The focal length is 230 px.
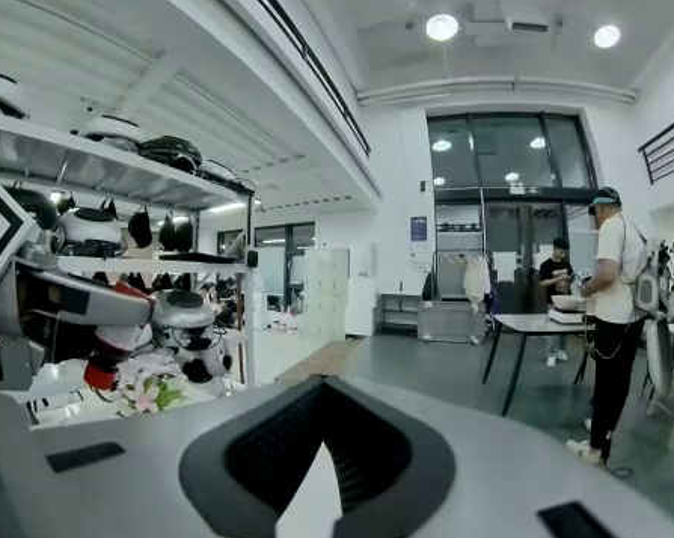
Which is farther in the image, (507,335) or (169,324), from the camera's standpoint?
(507,335)

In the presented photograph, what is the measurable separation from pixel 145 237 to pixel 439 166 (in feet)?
15.99

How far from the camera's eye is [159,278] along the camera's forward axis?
1.33 m

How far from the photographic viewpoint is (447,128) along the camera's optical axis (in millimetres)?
4184

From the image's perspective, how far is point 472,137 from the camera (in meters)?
3.97

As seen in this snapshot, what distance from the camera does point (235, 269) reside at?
1238 millimetres

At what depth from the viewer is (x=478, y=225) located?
12.807ft

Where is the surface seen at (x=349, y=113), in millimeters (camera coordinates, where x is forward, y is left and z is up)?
(3372, -224, 2575)

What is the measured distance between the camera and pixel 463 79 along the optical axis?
3.34 metres

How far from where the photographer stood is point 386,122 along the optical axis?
436.8 centimetres

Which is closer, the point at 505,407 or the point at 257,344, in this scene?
the point at 505,407

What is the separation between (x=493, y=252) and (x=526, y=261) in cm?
66.4

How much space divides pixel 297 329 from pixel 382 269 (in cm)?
224.8

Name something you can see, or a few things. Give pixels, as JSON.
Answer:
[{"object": "bottle", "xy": [100, 371]}]

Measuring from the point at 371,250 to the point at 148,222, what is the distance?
359.0cm

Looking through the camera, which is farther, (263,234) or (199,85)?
(263,234)

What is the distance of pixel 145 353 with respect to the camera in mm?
770

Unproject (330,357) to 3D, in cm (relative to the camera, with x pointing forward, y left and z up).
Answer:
(313.0, 7.8, -126.9)
